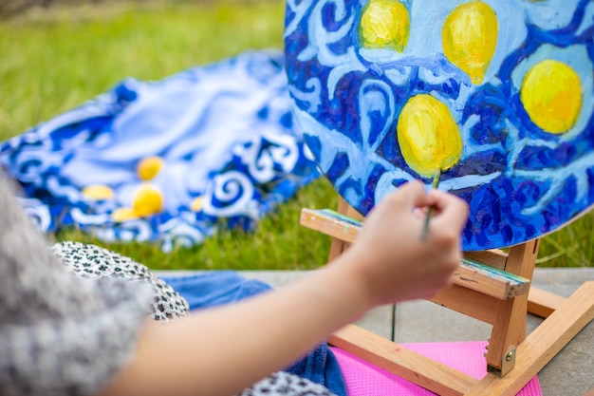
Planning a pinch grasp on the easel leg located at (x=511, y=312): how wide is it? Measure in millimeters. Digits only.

25

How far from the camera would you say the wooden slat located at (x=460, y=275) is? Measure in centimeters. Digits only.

83.2

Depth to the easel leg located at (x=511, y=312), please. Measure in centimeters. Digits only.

85.0

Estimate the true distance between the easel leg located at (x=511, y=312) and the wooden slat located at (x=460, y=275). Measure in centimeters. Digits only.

5.7

